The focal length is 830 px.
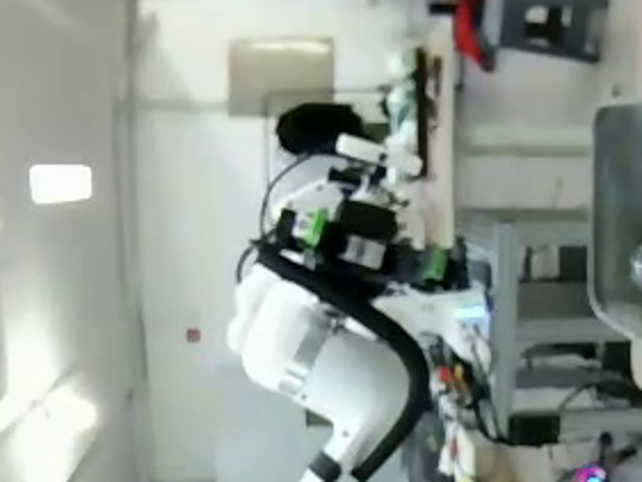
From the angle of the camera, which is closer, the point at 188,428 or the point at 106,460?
the point at 106,460

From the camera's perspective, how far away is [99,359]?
4.801m

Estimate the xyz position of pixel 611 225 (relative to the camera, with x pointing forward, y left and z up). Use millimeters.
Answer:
(840, -301, 21)

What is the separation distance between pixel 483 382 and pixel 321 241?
60.52 inches

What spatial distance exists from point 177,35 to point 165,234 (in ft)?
4.520

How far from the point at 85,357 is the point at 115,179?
4.417ft

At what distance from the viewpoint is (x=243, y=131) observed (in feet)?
18.718

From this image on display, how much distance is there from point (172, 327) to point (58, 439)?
1.970 m

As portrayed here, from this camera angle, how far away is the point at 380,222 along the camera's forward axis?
0.746 meters

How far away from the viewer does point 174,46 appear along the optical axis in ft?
18.624

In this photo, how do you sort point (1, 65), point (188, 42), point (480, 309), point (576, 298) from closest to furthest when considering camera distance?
1. point (480, 309)
2. point (576, 298)
3. point (1, 65)
4. point (188, 42)

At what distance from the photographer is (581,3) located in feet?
10.755

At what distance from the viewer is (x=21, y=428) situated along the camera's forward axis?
3.487m

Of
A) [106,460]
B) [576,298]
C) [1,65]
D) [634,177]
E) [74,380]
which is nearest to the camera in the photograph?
[634,177]

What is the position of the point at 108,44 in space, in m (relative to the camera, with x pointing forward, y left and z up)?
(5.339, 1.406, 1.309)

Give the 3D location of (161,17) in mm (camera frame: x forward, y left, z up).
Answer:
(5661, 1124, 1568)

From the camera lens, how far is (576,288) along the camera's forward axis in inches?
94.86

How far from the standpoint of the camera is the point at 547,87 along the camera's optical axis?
408.0 centimetres

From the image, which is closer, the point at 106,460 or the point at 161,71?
the point at 106,460

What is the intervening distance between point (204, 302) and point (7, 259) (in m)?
2.295

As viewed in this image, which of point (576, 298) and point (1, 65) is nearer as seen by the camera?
point (576, 298)

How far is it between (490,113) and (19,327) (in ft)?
8.155

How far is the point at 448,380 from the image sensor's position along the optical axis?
2383mm
